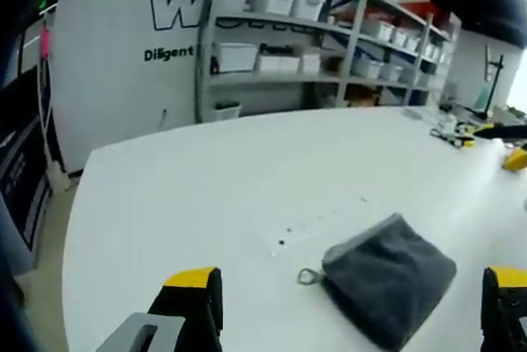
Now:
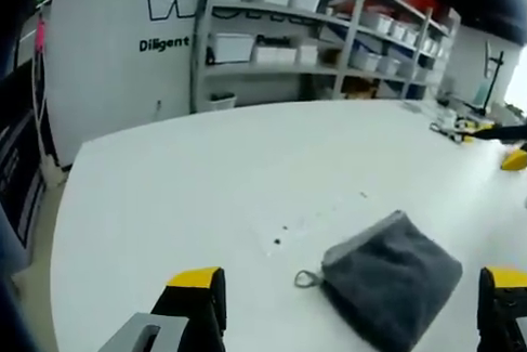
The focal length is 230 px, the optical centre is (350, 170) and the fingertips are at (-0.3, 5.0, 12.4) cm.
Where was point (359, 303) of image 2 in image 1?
[356, 297]
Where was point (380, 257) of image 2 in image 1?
[377, 256]
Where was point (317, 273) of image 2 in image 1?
[318, 271]
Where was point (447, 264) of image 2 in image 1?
[440, 263]
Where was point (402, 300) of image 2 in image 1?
[396, 296]
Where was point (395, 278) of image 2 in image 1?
[389, 275]
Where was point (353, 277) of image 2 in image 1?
[350, 273]
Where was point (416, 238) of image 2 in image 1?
[410, 239]
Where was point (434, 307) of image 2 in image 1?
[426, 303]
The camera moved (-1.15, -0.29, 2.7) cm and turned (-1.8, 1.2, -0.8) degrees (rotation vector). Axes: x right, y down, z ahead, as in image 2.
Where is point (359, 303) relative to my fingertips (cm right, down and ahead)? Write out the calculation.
In image 1: (356, 297)
Lens distortion: too large to triangulate
Depth by eye ≈ 23.7 cm
Right of the camera ≈ 1.1 cm
Down from the camera ≈ 15.6 cm
From the fingertips = (right, down, depth) - fingertips = (1.1, 15.6, 23.7) - (-0.3, 5.0, 12.4) = (1.4, 10.6, 11.3) cm
Between the fingers? no
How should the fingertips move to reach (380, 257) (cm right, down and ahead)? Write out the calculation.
In image 1: (377, 256)
Lens distortion: small
With the camera's turn undone = (377, 256) rotated by (1.8, -1.2, 0.8) degrees = (371, 248)
Shift in x = 371 - 380 = -9 px, too small to triangulate
Depth by eye ≈ 29.8 cm
Right of the camera ≈ 4.1 cm
Down from the camera ≈ 11.9 cm
From the fingertips = (right, down, depth) - fingertips = (4.1, 11.9, 29.8) - (-0.3, 5.0, 12.4) = (4.4, 6.9, 17.4) cm
Between the fingers? no
